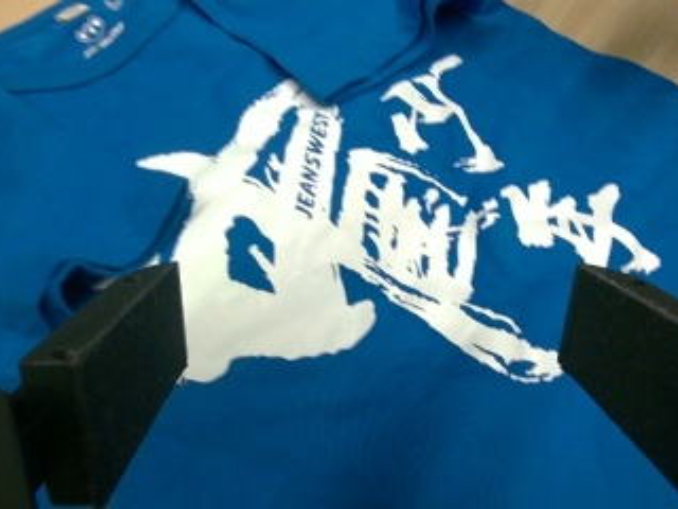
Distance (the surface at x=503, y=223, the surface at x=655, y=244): 62 millimeters
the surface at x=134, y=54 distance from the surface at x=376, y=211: 147 millimeters
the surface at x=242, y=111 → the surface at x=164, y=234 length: 73 millimeters
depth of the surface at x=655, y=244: 186 millimeters
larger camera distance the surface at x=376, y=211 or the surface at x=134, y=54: The surface at x=134, y=54
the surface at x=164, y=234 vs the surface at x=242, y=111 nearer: The surface at x=164, y=234
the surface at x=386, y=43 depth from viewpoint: 235 millimeters
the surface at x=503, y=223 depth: 187 millimeters
